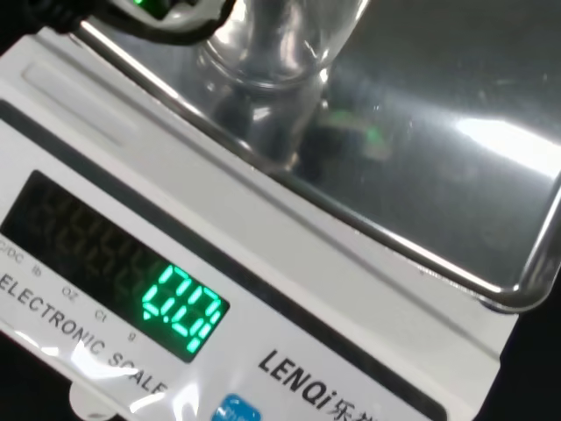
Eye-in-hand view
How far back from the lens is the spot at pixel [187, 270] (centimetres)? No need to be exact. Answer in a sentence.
From the lens, the spot at pixel [187, 270] is about 17 centimetres away.
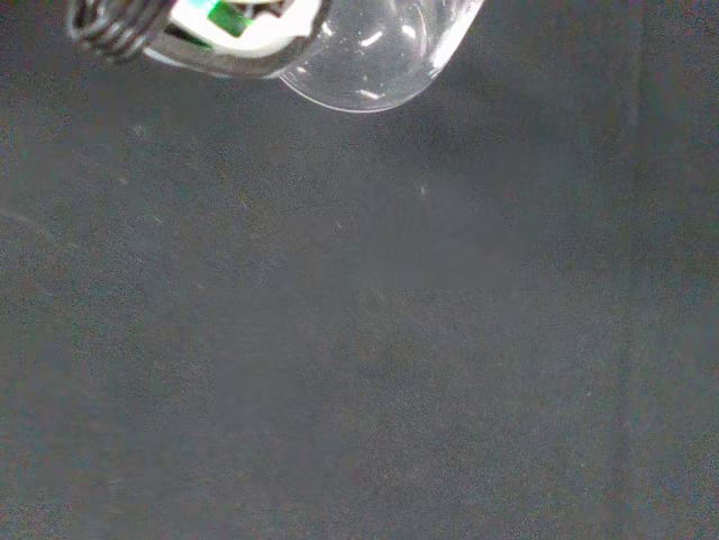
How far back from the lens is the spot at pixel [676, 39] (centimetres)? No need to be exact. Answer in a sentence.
From the lens, the spot at pixel [676, 39] is about 34 centimetres away.
